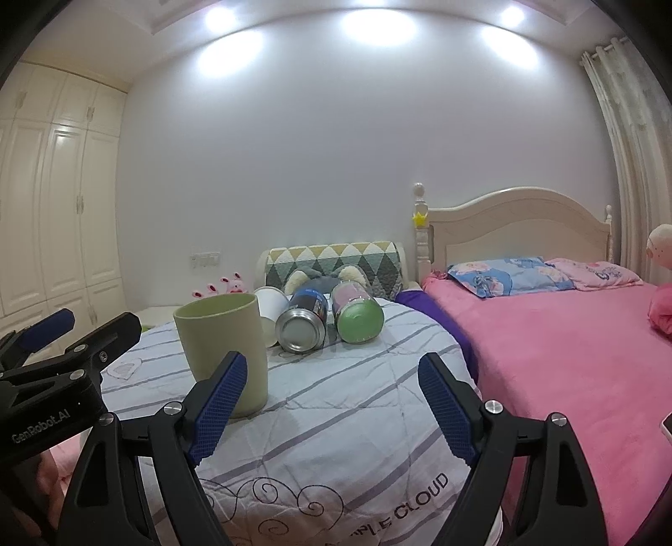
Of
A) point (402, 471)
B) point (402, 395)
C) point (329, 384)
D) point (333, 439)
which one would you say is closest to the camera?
point (402, 471)

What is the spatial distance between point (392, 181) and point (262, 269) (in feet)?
2.69

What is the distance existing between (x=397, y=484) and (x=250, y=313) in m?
0.17

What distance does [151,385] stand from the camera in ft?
0.78

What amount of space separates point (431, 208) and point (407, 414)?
1.29 meters

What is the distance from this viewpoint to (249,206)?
1380mm

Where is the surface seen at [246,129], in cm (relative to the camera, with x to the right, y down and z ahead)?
(-50.2, -93.7, 126.4)

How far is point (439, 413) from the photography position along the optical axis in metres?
0.09

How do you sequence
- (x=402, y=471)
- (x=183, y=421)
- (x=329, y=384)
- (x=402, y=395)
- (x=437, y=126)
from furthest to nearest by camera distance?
1. (x=437, y=126)
2. (x=329, y=384)
3. (x=402, y=395)
4. (x=402, y=471)
5. (x=183, y=421)

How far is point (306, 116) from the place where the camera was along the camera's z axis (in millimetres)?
1218

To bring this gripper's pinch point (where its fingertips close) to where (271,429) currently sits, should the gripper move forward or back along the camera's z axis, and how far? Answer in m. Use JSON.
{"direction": "forward", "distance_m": 0.055}

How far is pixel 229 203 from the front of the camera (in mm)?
1386

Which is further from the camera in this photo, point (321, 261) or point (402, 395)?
point (321, 261)

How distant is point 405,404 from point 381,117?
143.3cm

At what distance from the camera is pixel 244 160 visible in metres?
1.31

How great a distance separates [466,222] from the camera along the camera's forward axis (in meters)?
1.23

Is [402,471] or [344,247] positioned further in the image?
[344,247]

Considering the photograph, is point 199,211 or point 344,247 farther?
point 199,211

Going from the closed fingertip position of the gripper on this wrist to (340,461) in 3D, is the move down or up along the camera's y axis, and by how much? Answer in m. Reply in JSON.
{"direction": "down", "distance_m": 0.081}

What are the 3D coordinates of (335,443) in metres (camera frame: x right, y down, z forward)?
(0.003, 0.112, 0.164)

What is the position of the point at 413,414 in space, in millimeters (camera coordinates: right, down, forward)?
(67, 103, 187)

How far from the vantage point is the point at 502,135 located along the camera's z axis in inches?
43.28

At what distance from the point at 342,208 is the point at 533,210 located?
116.4cm

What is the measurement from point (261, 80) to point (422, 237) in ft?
4.47

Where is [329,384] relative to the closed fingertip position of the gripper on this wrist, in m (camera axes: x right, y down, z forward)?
(-0.003, 0.060, 0.116)

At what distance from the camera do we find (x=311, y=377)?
263 millimetres

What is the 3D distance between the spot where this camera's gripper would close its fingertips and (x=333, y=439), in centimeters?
8.4
